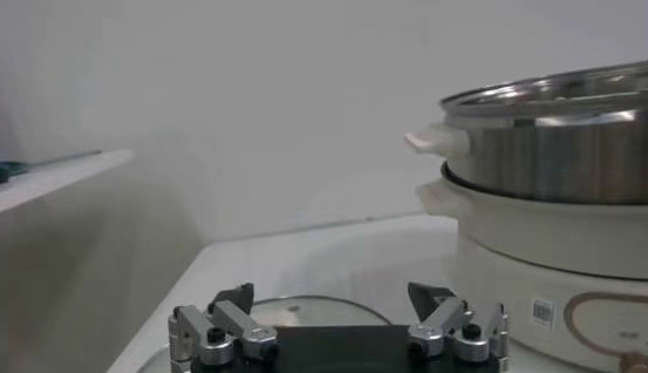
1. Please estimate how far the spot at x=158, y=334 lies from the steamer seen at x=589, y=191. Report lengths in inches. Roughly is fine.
The distance is about 18 in.
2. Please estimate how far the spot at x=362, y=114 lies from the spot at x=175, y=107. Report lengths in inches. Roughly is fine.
The distance is about 13 in.
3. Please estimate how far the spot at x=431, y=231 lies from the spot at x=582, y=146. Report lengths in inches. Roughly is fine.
The distance is about 15 in.
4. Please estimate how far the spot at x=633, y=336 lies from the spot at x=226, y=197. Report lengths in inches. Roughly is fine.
The distance is about 24 in.
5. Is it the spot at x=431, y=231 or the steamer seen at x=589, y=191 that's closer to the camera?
The steamer seen at x=589, y=191 is closer to the camera.
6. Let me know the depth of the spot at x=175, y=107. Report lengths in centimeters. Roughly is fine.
Roughly 68 cm from the viewpoint.
